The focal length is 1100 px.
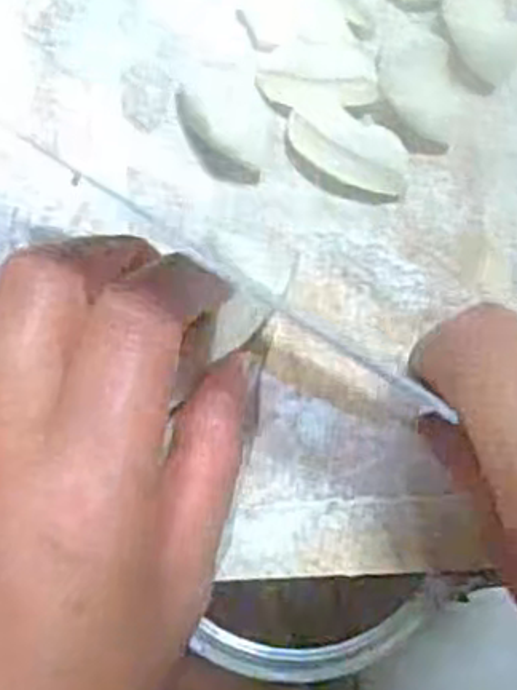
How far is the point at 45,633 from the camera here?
0.229 metres

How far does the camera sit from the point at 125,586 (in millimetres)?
233

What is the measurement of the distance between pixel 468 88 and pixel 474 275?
0.050m

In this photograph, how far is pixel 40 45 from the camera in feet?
1.012

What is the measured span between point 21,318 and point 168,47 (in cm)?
10.8

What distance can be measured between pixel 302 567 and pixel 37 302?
0.102m

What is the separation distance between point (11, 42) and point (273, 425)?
13.2cm

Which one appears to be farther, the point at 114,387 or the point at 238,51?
the point at 238,51

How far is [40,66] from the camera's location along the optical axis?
308mm

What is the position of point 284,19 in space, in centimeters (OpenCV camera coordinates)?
(0.7, -8.9, 29.7)

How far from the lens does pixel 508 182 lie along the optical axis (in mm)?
291

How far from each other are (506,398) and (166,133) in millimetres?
146

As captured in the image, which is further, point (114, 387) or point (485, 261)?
point (485, 261)

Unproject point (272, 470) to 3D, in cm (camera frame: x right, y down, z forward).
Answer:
(0.4, 3.3, 29.0)

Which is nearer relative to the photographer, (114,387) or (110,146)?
(114,387)

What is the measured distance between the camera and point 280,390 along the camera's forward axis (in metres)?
0.292

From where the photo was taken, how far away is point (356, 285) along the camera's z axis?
0.959 ft

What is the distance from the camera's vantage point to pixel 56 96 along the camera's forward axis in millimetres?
307

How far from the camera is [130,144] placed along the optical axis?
0.303 metres

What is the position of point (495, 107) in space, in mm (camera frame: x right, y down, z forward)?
(63, -63, 291)

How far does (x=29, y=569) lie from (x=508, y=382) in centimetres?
10.2
